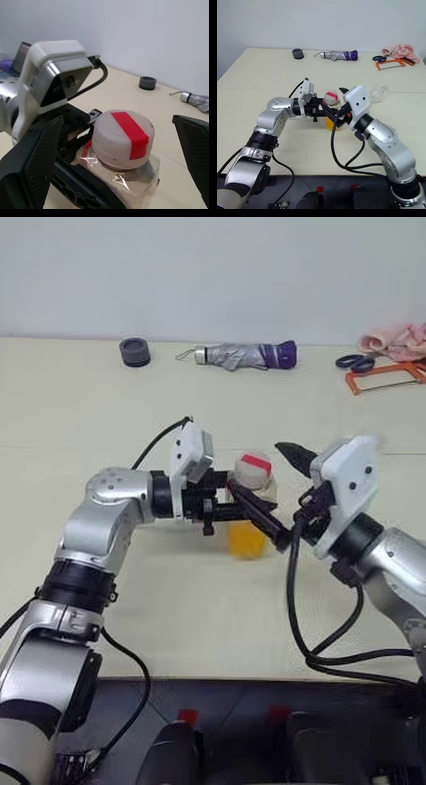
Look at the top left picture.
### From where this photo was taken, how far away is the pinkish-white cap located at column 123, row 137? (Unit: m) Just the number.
0.096

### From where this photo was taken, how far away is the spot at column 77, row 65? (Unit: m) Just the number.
0.128

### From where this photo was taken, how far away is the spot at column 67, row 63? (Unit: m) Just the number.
0.123

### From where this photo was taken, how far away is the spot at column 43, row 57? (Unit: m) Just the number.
0.114

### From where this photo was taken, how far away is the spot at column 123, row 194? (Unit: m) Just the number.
0.105

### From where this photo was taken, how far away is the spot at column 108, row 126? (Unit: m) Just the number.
0.104

